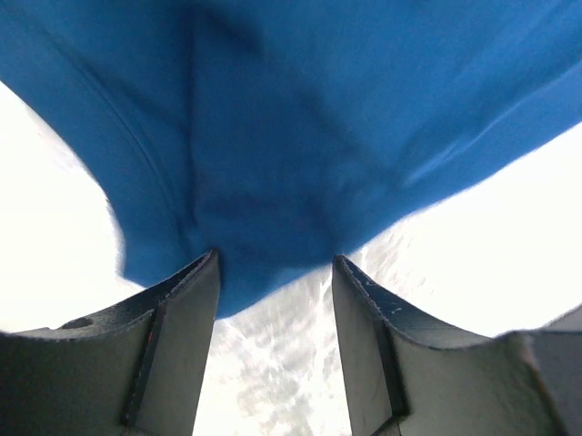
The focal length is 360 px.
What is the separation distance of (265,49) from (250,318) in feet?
0.492

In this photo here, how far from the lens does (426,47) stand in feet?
0.471

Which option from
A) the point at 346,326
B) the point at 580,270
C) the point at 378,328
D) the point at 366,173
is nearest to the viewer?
the point at 378,328

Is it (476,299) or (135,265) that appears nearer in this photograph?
(135,265)

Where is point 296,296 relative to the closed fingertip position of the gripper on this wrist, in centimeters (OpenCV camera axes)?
(1.0, 2.9, 7.0)

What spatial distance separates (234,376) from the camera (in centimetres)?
23.9

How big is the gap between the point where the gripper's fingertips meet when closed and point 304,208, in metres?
0.033

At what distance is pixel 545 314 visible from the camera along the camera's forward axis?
0.363m

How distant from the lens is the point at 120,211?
0.150 m

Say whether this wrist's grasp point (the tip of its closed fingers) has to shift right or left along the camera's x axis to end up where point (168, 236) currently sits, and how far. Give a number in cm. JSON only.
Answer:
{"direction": "left", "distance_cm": 4.9}

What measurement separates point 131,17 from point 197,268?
3.36 inches

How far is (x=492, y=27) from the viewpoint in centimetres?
14.3

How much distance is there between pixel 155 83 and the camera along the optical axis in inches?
5.02

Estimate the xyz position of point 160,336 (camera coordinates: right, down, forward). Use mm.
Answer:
(-30, 27, 83)

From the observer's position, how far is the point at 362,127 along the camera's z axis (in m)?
0.156

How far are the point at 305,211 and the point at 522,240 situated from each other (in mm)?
205

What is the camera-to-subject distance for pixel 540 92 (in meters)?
0.168

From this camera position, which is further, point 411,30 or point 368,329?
point 411,30

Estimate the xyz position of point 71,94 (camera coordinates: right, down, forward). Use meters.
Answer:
(-0.076, -0.044, 0.123)

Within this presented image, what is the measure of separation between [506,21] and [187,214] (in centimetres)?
15.6

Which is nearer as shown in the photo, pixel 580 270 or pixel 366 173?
pixel 366 173

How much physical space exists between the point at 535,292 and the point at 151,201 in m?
0.346

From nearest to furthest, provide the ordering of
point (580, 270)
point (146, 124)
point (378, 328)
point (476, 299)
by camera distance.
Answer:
point (378, 328) → point (146, 124) → point (476, 299) → point (580, 270)

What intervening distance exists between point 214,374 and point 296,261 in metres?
0.110

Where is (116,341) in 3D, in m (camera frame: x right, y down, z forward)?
(-0.031, 0.022, 0.063)

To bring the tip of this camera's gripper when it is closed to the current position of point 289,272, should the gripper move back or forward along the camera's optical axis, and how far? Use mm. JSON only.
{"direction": "forward", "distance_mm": 32}

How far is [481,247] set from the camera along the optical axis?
0.261 metres
